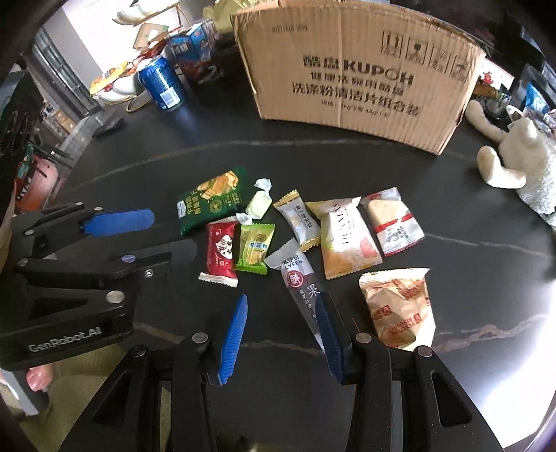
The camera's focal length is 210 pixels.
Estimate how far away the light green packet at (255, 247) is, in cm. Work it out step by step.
Physical size ≈ 2.6 cm
Edges: (239, 245), (268, 249)
Apparent size = √((268 − 239)² + (249 − 245)²) = 29 px
Distance = focal length × physical size ÷ apparent size = 210 × 2.6 ÷ 29 = 18.8 cm
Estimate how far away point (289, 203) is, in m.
0.199
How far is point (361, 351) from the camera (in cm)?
6.9
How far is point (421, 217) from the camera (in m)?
0.179
